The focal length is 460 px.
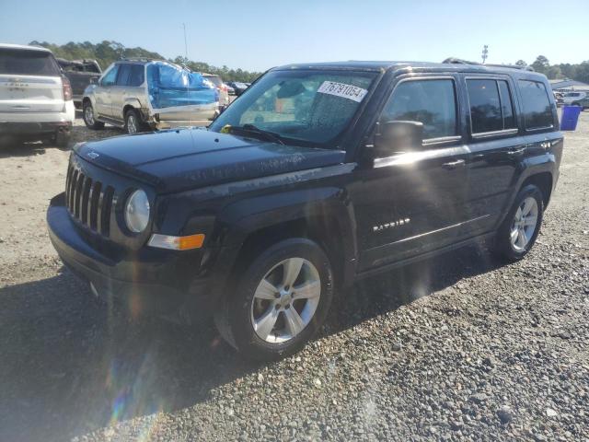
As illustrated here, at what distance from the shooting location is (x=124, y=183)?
258 cm

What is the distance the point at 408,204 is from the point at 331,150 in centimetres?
81

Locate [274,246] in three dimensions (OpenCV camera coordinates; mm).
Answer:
(-117, 150, 2746)

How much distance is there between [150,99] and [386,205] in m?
8.32

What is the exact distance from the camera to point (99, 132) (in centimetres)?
1255

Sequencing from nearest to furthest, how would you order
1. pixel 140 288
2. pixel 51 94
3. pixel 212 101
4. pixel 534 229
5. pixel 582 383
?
1. pixel 140 288
2. pixel 582 383
3. pixel 534 229
4. pixel 51 94
5. pixel 212 101

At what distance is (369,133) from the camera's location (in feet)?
10.4

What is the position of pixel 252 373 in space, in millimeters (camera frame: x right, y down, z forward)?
(-262, 951, 2895)

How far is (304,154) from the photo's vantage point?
9.67 feet

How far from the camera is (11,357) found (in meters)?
2.84

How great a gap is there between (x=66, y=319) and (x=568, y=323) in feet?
12.6

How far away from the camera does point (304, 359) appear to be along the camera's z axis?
307cm

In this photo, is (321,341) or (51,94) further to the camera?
(51,94)

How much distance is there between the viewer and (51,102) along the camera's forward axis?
8805 mm

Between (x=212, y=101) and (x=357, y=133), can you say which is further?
(x=212, y=101)

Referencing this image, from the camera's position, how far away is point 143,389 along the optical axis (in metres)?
2.68

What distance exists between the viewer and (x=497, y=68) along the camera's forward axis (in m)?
4.56

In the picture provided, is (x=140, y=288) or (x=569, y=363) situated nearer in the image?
(x=140, y=288)

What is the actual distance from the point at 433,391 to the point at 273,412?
3.22 feet

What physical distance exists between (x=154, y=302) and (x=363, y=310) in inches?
72.5

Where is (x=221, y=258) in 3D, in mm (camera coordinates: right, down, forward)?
(-398, 203, 2523)

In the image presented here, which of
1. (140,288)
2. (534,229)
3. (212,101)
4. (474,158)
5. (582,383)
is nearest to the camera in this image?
(140,288)

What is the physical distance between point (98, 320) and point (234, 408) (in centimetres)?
132
